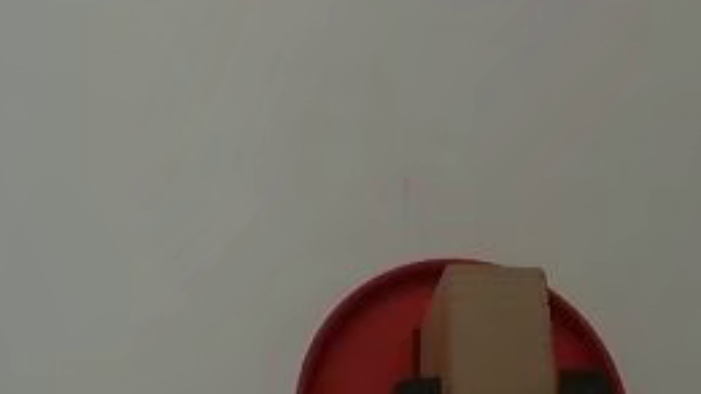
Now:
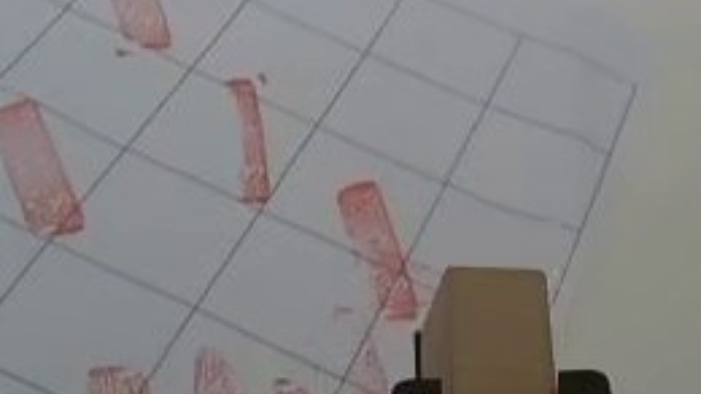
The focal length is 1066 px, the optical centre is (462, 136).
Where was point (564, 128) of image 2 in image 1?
out of view
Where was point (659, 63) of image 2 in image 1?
out of view
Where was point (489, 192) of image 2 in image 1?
out of view
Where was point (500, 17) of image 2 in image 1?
out of view
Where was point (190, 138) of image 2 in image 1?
out of view
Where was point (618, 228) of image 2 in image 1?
out of view
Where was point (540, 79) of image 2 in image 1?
out of view
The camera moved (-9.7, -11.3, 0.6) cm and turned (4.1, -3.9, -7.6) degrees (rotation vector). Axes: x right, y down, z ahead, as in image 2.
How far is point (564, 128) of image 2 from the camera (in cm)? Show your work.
Match in image 1: out of view, so can't triangulate
Depth by eye ~ 29.2 cm
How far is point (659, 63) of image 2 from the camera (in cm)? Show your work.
Match in image 1: out of view, so can't triangulate
Depth by eye ~ 31.2 cm
